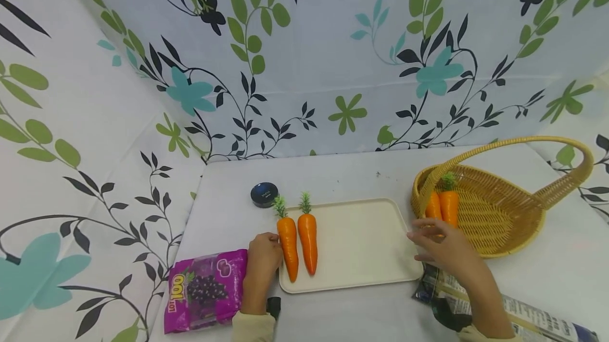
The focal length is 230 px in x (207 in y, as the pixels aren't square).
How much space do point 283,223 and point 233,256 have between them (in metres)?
0.128

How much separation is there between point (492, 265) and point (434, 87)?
467mm

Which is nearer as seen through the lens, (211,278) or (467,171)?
(211,278)

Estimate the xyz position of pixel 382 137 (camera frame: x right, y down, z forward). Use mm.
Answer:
(233, -111, 688)

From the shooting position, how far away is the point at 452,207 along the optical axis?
538mm

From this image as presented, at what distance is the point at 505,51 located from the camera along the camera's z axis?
0.487 m

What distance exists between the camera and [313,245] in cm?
51.8

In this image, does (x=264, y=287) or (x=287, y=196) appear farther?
(x=287, y=196)

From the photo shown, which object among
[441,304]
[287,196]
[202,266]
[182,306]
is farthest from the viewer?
[287,196]

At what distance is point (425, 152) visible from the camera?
725 mm

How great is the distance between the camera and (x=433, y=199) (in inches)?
21.61

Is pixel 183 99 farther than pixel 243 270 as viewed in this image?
Yes

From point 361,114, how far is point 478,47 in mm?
280

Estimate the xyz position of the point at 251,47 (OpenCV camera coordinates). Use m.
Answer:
(-0.105, -0.273, 0.461)

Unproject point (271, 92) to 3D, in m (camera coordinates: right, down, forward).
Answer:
(-0.077, -0.204, 0.542)

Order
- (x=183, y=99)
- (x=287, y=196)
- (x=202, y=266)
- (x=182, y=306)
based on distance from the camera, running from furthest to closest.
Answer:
(x=287, y=196) → (x=183, y=99) → (x=202, y=266) → (x=182, y=306)

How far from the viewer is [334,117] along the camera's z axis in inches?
23.96

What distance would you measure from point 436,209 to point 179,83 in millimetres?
663

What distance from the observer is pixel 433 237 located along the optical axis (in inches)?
17.73

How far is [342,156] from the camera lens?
2.386 feet

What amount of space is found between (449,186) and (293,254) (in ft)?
1.395

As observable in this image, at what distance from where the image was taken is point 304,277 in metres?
0.491

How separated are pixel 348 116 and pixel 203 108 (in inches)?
14.52
